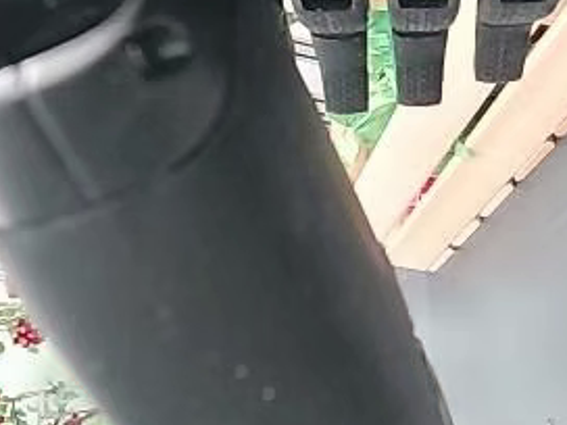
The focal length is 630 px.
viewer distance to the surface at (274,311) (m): 0.063
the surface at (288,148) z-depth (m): 0.061
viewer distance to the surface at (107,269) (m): 0.058
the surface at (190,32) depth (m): 0.052
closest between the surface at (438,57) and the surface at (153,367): surface at (153,367)
